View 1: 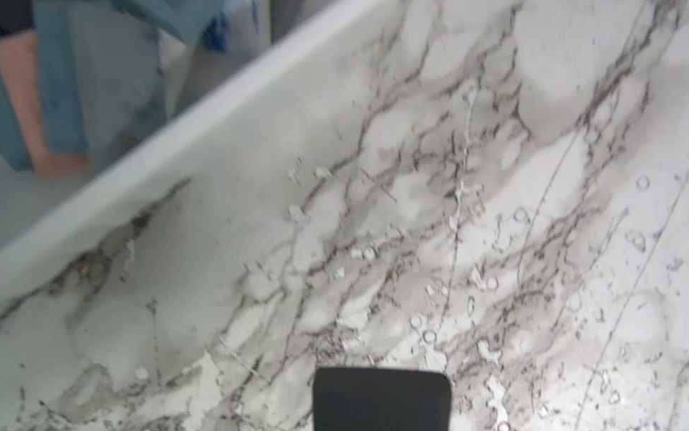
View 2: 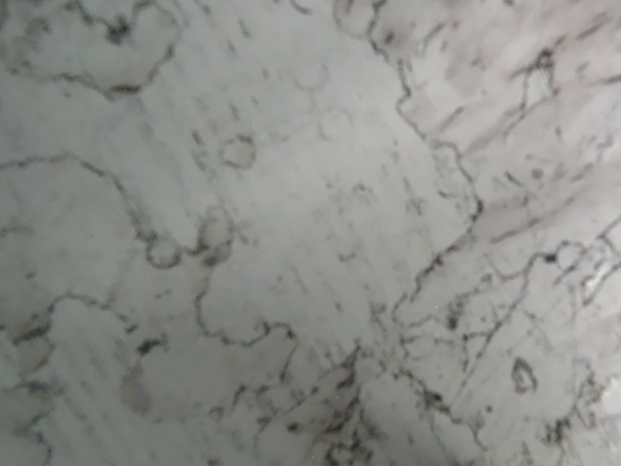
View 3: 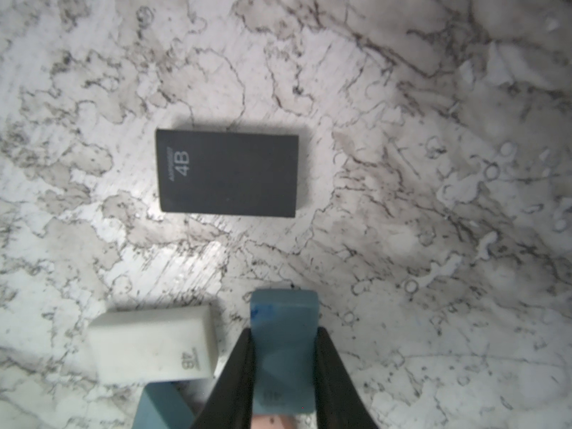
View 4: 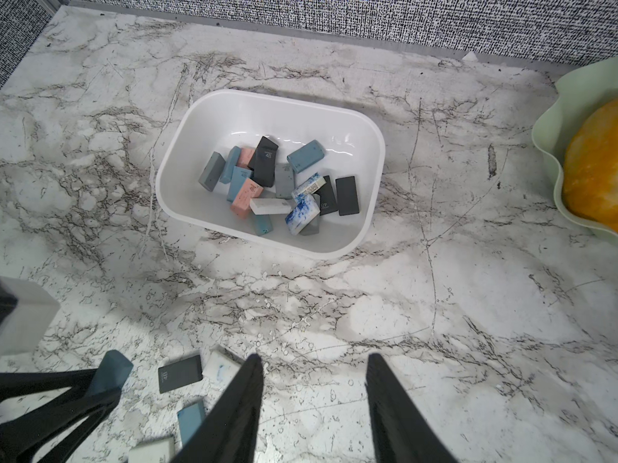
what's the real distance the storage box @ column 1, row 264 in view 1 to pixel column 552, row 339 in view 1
18.7 cm.
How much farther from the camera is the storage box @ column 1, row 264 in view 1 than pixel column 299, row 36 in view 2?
5.0 cm.
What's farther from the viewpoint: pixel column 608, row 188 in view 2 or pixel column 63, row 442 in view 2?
Pixel column 63, row 442 in view 2.
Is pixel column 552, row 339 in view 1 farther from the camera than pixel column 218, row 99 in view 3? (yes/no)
Yes.
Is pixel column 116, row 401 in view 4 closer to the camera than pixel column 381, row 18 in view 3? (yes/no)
No.
